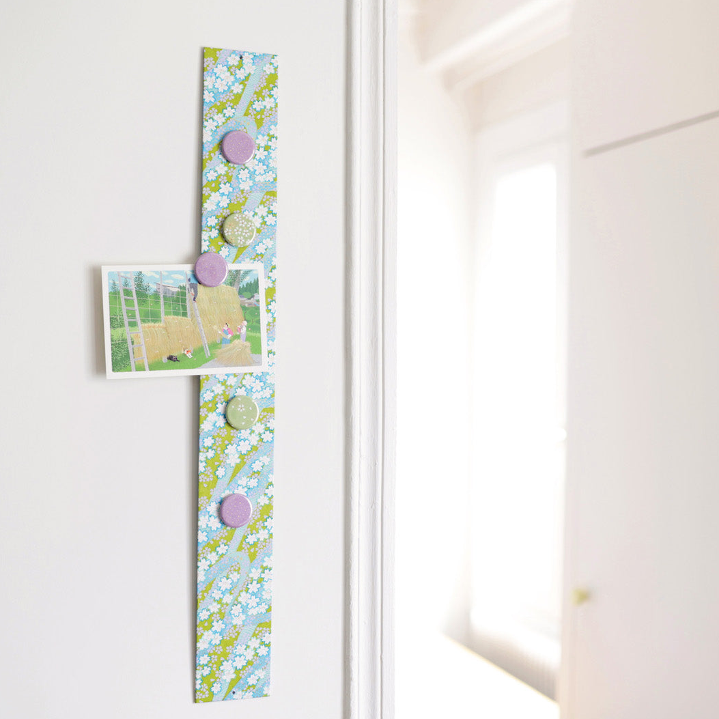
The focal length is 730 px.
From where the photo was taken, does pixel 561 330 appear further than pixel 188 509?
Yes

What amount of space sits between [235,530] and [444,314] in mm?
2148

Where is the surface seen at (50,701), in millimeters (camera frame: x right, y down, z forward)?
(-291, 322, 689)

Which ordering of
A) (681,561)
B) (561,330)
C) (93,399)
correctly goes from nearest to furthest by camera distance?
(93,399), (681,561), (561,330)

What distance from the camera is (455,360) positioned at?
2.85 metres

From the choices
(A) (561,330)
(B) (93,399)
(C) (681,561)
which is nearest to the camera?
(B) (93,399)

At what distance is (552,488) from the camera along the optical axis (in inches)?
97.0

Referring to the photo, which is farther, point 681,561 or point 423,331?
point 423,331

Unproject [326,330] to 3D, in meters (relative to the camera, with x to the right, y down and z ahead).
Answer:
(-0.04, -0.03, 0.79)

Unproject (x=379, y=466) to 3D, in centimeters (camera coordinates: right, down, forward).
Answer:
(2, 12, 81)

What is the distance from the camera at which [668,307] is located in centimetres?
141

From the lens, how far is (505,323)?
2711mm

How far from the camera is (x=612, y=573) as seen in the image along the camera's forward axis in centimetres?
156

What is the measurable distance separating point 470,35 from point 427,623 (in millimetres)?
2124

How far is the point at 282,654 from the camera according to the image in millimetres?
775

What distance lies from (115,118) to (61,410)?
0.92 feet

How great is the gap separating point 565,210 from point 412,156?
2.09ft

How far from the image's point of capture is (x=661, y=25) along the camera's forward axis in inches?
54.9

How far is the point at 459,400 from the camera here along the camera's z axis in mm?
2861

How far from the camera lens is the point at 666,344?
4.63ft

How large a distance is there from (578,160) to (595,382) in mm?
487

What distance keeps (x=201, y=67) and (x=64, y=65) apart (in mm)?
127

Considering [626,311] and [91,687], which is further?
[626,311]
